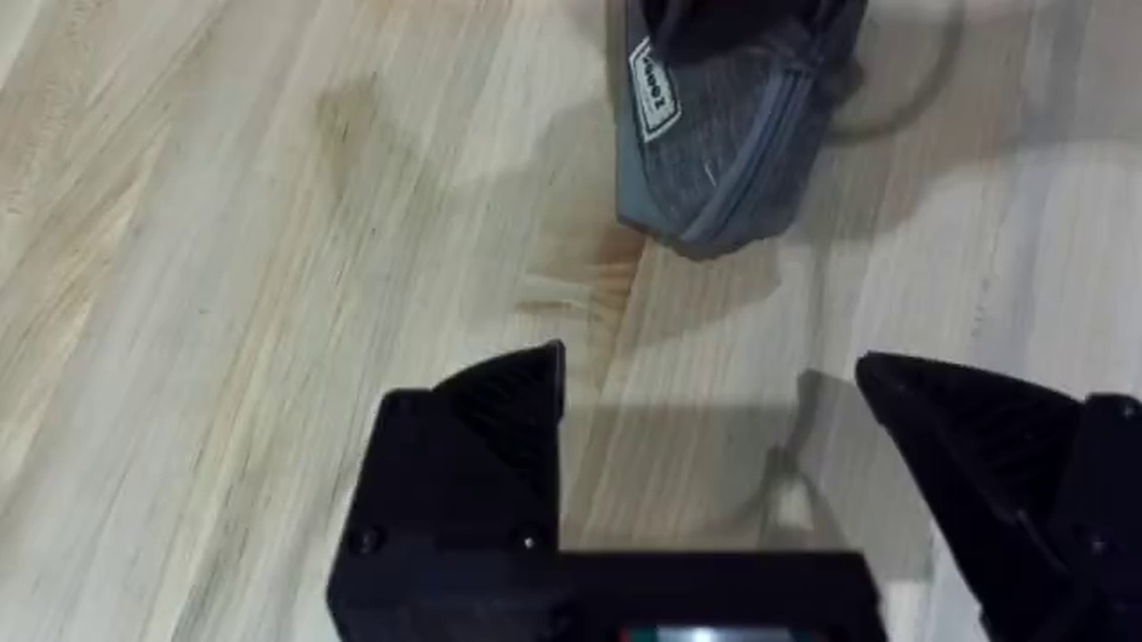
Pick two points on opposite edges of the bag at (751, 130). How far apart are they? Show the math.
Real size ≈ 8.1 cm
Edges: (616, 130), (825, 130)
Size in pixels = 825 - 616 = 209 px
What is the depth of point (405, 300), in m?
0.28
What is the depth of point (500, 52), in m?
0.30
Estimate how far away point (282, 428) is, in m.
0.28
